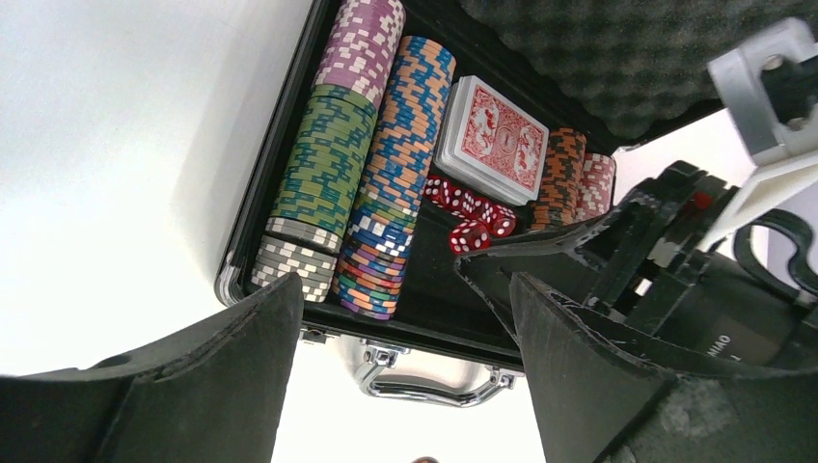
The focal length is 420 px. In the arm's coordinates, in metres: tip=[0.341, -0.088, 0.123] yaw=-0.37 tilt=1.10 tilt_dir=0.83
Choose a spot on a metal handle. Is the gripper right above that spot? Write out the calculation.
Metal handle: at (382, 354)
Going straight down, the gripper lands at: (326, 280)
Gap right in the picture ~ 0.041 m
Gap up in the picture ~ -0.043 m
Picture right, in the arm's axes = (cos(yaw), sin(yaw)) = (cos(-0.37), sin(-0.37)) = (0.932, -0.362)
Picture up, in the arm's axes = (-sin(yaw), cos(yaw)) = (0.362, 0.932)
Move = gap right * picture right + gap up * picture up = 0.041 * (0.932, -0.362) + (-0.043) * (0.362, 0.932) = (0.023, -0.055) m
Target = tip + move = (0.341, -0.088) + (0.023, -0.055) = (0.364, -0.143) m
Distance to move = sqrt(0.023**2 + (-0.055)**2) = 0.060 m
Lined up (within 0.02 m)? 0.060 >= 0.02, so no
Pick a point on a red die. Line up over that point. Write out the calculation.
Red die: at (470, 238)
Going straight down, the gripper lands at: (326, 280)
Gap right in the picture ~ 0.091 m
Gap up in the picture ~ 0.025 m
Picture right, in the arm's axes = (cos(yaw), sin(yaw)) = (cos(-0.37), sin(-0.37)) = (0.932, -0.362)
Picture up, in the arm's axes = (-sin(yaw), cos(yaw)) = (0.362, 0.932)
Move = gap right * picture right + gap up * picture up = 0.091 * (0.932, -0.362) + 0.025 * (0.362, 0.932) = (0.094, -0.010) m
Target = tip + move = (0.341, -0.088) + (0.094, -0.010) = (0.435, -0.098) m
Distance to move = sqrt(0.094**2 + (-0.010)**2) = 0.095 m
Lined up already (within 0.02 m)? 0.095 >= 0.02, so no
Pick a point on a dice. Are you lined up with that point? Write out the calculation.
Dice: at (438, 187)
Going straight down, the gripper lands at: (326, 280)
Gap right in the picture ~ 0.084 m
Gap up in the picture ~ 0.059 m
Picture right, in the arm's axes = (cos(yaw), sin(yaw)) = (cos(-0.37), sin(-0.37)) = (0.932, -0.362)
Picture up, in the arm's axes = (-sin(yaw), cos(yaw)) = (0.362, 0.932)
Move = gap right * picture right + gap up * picture up = 0.084 * (0.932, -0.362) + 0.059 * (0.362, 0.932) = (0.100, 0.025) m
Target = tip + move = (0.341, -0.088) + (0.100, 0.025) = (0.441, -0.063) m
Distance to move = sqrt(0.100**2 + 0.025**2) = 0.103 m
Lined up (within 0.02 m)? 0.103 >= 0.02, so no
